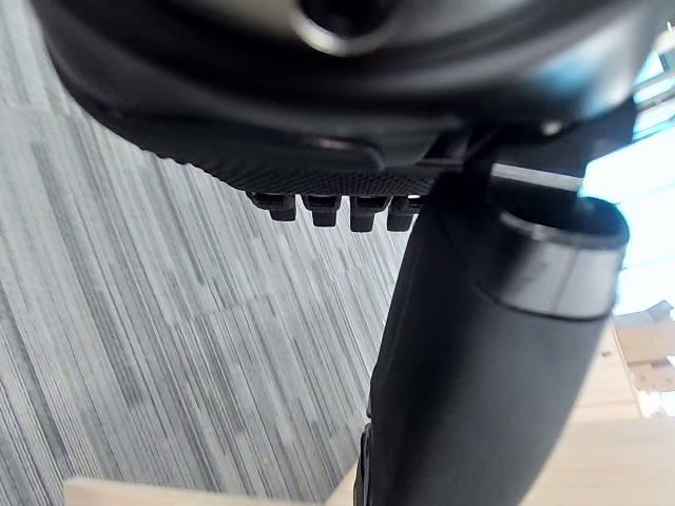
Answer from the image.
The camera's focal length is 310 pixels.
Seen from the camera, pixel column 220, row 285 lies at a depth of 0.832 meters.
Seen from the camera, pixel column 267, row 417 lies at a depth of 0.829 meters.
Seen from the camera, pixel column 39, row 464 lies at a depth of 0.482 meters.
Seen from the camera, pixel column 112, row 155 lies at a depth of 0.711 meters.
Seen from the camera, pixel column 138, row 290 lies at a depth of 0.677 meters.
